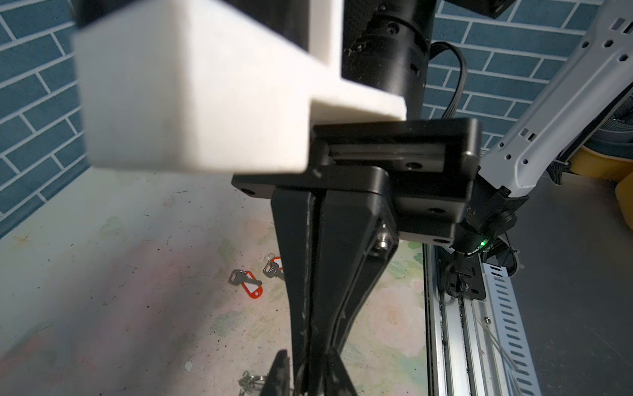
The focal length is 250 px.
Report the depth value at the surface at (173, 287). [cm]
Roughly 38 centimetres from the viewpoint.
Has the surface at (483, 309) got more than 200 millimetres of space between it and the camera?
Yes.
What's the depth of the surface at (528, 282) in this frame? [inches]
Somewhere near 17 inches.
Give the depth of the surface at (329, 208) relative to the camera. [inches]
The surface at (329, 208) sits about 4 inches away.
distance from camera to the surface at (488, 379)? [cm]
It's about 34 centimetres away.
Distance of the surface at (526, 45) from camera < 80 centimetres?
Yes.
